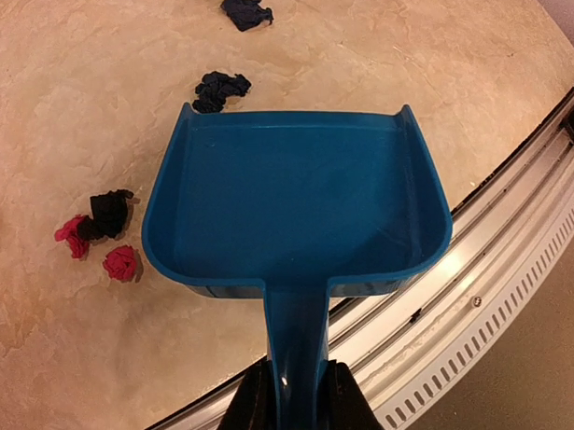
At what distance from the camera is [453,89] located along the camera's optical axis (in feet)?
1.026

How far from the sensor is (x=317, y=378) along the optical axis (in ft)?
0.264

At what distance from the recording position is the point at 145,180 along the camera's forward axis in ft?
0.831

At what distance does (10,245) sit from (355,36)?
396mm

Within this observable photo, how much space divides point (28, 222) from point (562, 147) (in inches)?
24.30

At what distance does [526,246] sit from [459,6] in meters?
0.327

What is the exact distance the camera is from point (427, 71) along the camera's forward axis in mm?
312

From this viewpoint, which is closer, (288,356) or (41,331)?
(288,356)

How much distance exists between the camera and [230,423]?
63 millimetres

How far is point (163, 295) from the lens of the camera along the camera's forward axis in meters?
0.240

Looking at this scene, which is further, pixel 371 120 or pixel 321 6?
pixel 321 6

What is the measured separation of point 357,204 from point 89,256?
220mm

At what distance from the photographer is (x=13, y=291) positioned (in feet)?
0.717

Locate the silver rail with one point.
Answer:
(497, 270)

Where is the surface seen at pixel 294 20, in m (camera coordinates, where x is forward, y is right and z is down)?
(0.301, 0.007, -0.202)

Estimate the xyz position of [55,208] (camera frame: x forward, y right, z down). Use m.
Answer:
(0.238, -0.201, -0.006)

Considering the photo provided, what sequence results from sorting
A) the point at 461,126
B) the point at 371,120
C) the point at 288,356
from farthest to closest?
1. the point at 461,126
2. the point at 371,120
3. the point at 288,356

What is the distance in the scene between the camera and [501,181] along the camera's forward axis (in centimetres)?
30.0

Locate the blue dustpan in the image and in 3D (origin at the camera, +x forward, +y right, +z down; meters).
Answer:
[296, 200], at (0.139, 0.004, -0.006)
